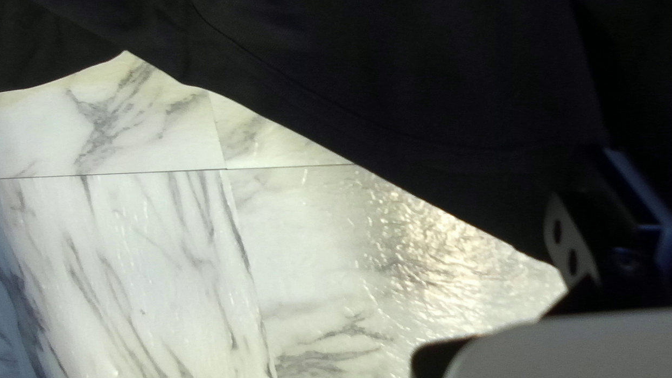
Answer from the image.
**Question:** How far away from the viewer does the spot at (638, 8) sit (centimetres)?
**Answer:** The spot at (638, 8) sits about 16.6 cm away.

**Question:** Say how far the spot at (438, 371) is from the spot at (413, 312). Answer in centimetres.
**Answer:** About 18.6 cm, straight-line.

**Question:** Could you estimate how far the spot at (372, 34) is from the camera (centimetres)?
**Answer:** Depth: 20.8 cm.

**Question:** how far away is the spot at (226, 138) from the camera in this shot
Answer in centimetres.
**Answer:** Maybe 30.8 cm.

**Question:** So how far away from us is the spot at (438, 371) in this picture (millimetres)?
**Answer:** Its depth is about 94 mm.

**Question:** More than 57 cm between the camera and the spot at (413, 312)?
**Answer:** No.

